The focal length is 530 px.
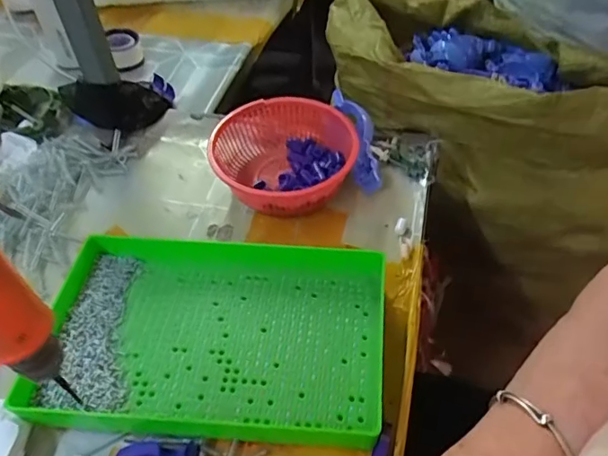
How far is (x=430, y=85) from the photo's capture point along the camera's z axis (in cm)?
56.8

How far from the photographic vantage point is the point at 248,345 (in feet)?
1.311

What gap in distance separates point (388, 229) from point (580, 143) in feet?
0.724

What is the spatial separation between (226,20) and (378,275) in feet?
1.822

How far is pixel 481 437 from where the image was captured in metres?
0.308

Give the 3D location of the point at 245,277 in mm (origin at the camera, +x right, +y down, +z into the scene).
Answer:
(-48, 41, 440)

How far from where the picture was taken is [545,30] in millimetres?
741

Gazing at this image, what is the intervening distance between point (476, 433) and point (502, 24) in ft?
2.165

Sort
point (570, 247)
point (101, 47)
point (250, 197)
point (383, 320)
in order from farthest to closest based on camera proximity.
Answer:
point (570, 247)
point (101, 47)
point (250, 197)
point (383, 320)

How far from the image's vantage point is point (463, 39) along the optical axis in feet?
2.406

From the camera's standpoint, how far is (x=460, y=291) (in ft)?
2.210

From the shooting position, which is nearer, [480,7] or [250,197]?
[250,197]

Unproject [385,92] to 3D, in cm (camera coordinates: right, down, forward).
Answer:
(9.6, -15.8, 61.6)

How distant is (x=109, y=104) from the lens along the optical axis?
55.0 cm

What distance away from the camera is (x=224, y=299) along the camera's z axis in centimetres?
42.8

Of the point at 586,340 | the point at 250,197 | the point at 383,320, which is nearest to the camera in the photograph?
the point at 586,340

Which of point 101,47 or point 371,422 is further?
point 101,47

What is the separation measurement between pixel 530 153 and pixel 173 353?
0.406 meters

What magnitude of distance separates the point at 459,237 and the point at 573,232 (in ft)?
0.411

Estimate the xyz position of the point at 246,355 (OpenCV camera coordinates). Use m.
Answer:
(-0.042, 0.094, 0.395)

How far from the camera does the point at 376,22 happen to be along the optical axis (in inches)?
25.86

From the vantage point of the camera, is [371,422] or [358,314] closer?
[371,422]

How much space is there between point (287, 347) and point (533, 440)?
178mm
